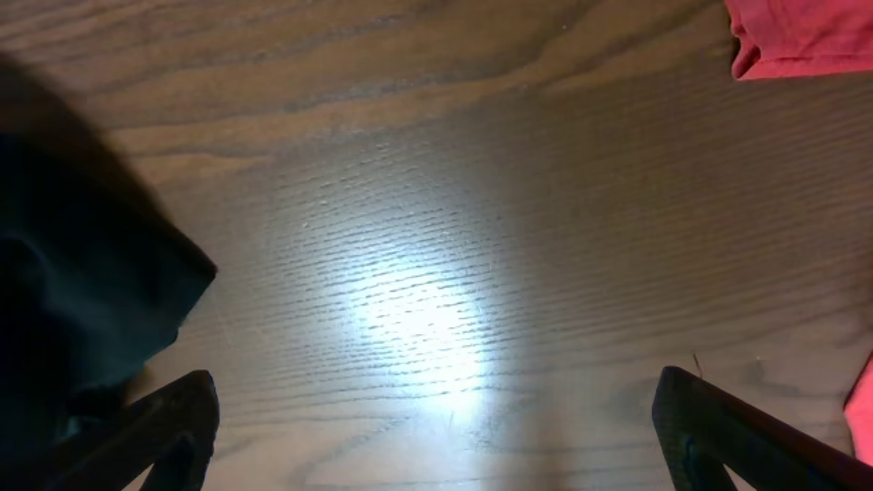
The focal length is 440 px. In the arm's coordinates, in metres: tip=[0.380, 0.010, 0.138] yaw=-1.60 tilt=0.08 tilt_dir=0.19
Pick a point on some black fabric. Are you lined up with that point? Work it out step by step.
Black fabric: at (107, 277)
Going straight down, the gripper lands at: (439, 212)
Error right in the picture ≈ -0.176 m
Error up in the picture ≈ -0.032 m
Picture right, in the arm's axes = (cos(yaw), sin(yaw)) = (cos(-1.60), sin(-1.60)) = (-0.029, -1.000)
Picture up, in the arm's axes = (-sin(yaw), cos(yaw)) = (1.000, -0.029)
Move = error right · picture right + error up · picture up = -0.176 · (-0.029, -1.000) + (-0.032) · (1.000, -0.029) = (-0.027, 0.177) m
New position = tip + move = (0.380, 0.010) + (-0.027, 0.177) = (0.353, 0.187) m
Length of the move = √((-0.027)² + 0.177²) = 0.179 m
Lined up (within 0.02 m)? 0.179 ≥ 0.02, so no
